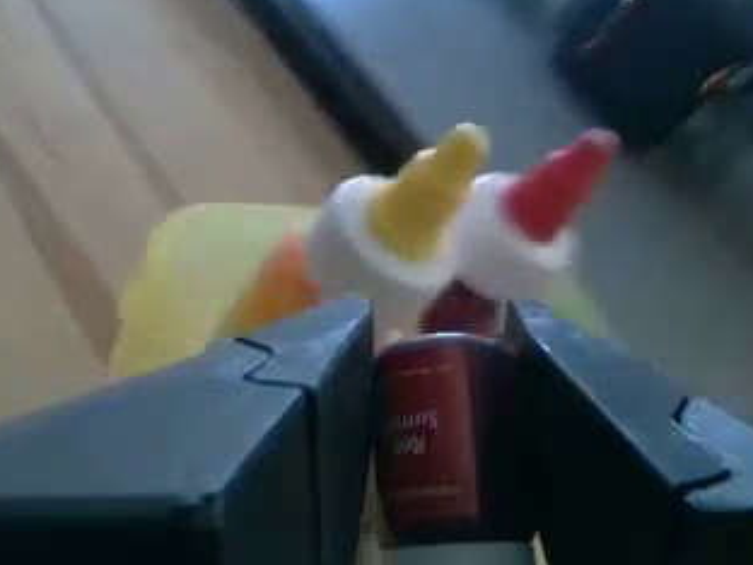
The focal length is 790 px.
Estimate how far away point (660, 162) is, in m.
2.796
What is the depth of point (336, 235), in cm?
15.0
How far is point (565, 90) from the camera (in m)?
2.765
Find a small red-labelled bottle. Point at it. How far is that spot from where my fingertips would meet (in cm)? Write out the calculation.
Where the fingertips would meet: pixel (452, 327), depth ≈ 10.9 cm
Small red-labelled bottle: pixel (452, 469), depth ≈ 8.6 cm
Ahead = object depth - fingertip depth = 8.6 - 10.9 = -2.3 cm
Right of the fingertips ≈ -0.2 cm
Down from the fingertips ≈ 1.2 cm
Distance = sqrt(ahead^2 + right^2 + down^2) = sqrt((-2.3)^2 + (-0.2)^2 + 1.2^2) = 2.6 cm
